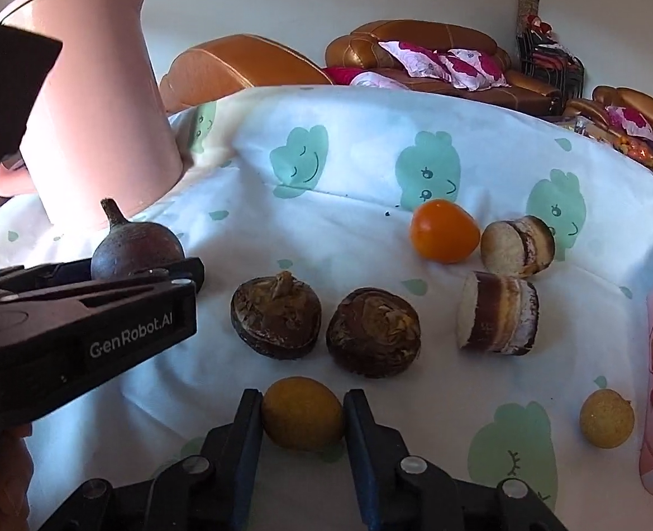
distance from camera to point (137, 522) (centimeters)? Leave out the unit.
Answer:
5.2
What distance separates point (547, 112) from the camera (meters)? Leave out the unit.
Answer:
2.459
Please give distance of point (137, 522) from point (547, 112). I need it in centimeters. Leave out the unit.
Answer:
352.8
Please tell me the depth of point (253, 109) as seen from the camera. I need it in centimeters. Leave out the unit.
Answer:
26.1
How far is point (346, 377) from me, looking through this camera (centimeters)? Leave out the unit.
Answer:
13.5
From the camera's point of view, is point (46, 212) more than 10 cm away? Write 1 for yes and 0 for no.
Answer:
1
